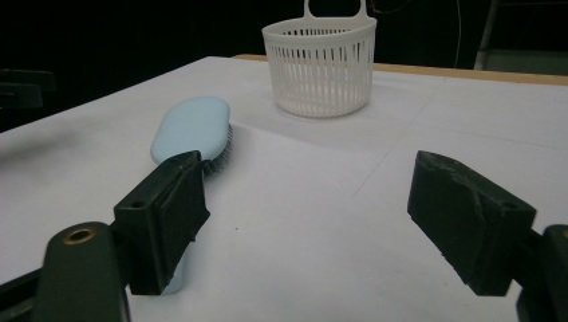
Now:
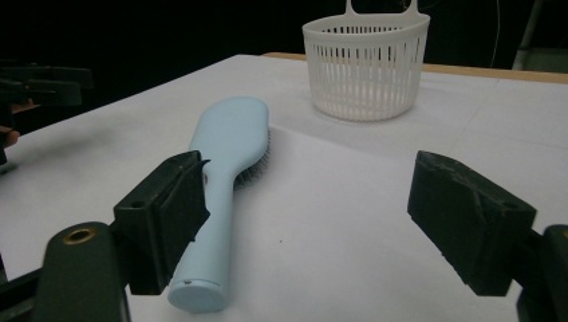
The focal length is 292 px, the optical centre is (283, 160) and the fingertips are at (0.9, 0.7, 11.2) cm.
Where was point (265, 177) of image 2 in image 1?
[227, 172]
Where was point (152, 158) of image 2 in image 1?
[118, 159]
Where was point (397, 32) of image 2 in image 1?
[347, 34]
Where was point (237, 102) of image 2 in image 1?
[200, 102]
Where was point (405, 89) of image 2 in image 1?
[357, 87]
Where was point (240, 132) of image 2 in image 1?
[200, 130]
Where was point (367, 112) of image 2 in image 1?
[325, 109]
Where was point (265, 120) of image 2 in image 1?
[226, 118]
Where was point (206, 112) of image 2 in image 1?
[169, 112]
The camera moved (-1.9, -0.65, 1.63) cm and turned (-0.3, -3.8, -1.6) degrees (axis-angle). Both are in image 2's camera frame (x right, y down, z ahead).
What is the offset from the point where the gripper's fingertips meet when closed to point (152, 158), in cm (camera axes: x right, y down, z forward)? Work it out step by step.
In image 1: (118, 159)
Lens distortion: small
With the camera's turn undone = (118, 159) rotated by (0.3, 3.8, 1.6) degrees = (143, 153)
Shift in x = 143 - 152 = -9 px, too small to triangulate
Depth by eye ≈ 31.6 cm
Right of the camera = (x - centre x) * depth / focal length = (152 - 283) * 31.6 / 292 = -14.2 cm
Down from the camera = (y - centre y) * depth / focal length = (158 - 160) * 31.6 / 292 = -0.2 cm
From the fingertips = (right, down, depth) - fingertips = (-14.2, -0.2, 31.6) - (0.9, 0.7, 11.2) = (-15.1, -0.9, 20.4) cm
Between the fingers? no
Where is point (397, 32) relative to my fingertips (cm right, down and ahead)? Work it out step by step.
In image 1: (347, 34)
Lens distortion: small
With the camera's turn undone = (347, 34) rotated by (0.3, 3.8, 1.6) degrees = (371, 32)
Shift in x = 371 - 397 = -26 px
Pixels from centre = 371 - 283 = 88 px
Depth = (focal length * move right - pixels from centre * move ahead) / shift = (292 * (-1.9) - 88 * 1.63) / (-26) = (-554.8 - 143.44) / (-26) = -698.24 / (-26) = 26.9 cm
Right of the camera = (x - centre x) * depth / focal length = (397 - 283) * 26.9 / 292 = 10.5 cm
Down from the camera = (y - centre y) * depth / focal length = (32 - 160) * 26.9 / 292 = -11.8 cm
From the fingertips = (right, down, depth) - fingertips = (10.5, -11.8, 26.9) - (0.9, 0.7, 11.2) = (9.6, -12.5, 15.7) cm
Between the fingers? no
